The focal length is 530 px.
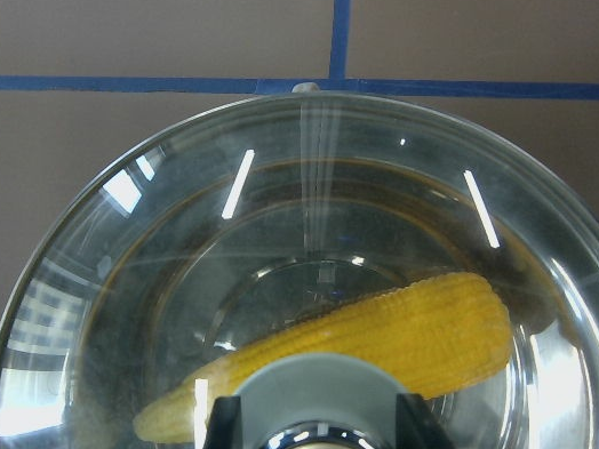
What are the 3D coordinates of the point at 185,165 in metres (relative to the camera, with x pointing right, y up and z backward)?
(-0.047, 0.025, -0.217)

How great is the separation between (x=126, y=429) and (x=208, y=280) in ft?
0.255

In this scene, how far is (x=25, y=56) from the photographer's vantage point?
1.134 ft

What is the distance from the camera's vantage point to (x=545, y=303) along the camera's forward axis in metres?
0.223

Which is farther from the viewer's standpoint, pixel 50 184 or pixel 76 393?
pixel 50 184

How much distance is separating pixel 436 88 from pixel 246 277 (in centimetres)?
16.5

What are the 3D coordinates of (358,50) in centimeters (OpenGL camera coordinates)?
(3.7, 10.8, -33.1)

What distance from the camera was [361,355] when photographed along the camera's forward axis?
229mm

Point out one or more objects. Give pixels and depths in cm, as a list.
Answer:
- corn [390, 331]: 23.1 cm

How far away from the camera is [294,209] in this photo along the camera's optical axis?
0.261m

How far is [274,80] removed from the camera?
33.4 centimetres

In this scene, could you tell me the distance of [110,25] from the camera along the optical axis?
13.49 inches

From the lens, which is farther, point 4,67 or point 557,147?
point 4,67

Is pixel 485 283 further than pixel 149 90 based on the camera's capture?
No

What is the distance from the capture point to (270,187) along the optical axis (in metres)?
0.249

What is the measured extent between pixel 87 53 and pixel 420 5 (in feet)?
0.707

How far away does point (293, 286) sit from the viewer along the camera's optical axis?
0.283 metres

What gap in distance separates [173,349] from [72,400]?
5.8 cm
